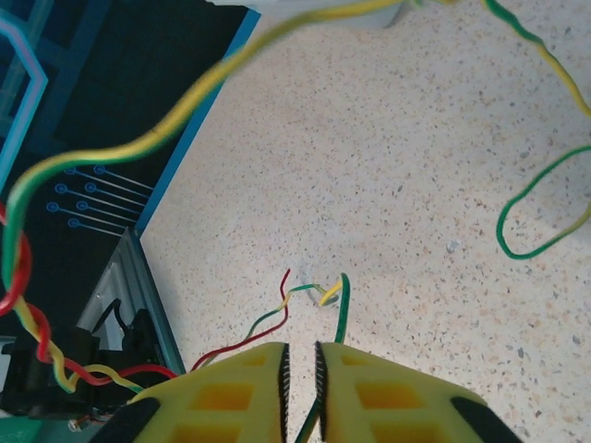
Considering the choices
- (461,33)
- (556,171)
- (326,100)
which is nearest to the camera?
(556,171)

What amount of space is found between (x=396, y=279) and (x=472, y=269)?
0.172 ft

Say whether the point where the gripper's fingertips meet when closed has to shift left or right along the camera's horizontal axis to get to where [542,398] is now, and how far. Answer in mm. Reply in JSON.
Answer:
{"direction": "right", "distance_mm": 123}

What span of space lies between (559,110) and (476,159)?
2.05 inches

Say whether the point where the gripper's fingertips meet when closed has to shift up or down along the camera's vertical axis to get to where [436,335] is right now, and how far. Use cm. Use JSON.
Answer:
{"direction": "down", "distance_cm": 3.5}

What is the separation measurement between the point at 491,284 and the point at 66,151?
0.62 meters

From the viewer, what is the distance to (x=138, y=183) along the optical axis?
25.60 inches

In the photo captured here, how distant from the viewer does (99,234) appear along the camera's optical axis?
659 millimetres

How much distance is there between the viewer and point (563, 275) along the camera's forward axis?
190 mm

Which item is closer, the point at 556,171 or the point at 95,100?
the point at 556,171

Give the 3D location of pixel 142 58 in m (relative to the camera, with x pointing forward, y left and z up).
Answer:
(0.559, 0.240, 0.260)

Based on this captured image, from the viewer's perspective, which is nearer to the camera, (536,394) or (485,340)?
(536,394)

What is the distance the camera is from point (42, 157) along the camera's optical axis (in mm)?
556

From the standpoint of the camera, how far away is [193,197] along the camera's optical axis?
0.52 metres

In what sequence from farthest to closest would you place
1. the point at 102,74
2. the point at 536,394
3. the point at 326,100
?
1. the point at 102,74
2. the point at 326,100
3. the point at 536,394

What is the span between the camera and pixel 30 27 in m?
0.48

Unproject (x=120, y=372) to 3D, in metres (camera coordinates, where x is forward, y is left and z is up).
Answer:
(0.405, 0.199, -0.167)

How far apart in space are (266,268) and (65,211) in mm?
445

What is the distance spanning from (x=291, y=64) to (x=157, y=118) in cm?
28.9

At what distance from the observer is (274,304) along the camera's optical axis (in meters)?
0.34

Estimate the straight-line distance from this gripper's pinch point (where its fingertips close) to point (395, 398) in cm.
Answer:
2.8

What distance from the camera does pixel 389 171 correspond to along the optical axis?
11.45 inches

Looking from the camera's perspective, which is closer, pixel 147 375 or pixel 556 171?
pixel 556 171

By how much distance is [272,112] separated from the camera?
17.25 inches

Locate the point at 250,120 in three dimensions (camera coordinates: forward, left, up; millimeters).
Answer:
(470, 60, 136)

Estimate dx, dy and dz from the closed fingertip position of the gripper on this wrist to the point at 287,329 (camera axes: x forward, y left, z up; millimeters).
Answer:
(225, 9, -57)

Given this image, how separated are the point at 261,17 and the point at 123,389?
530 millimetres
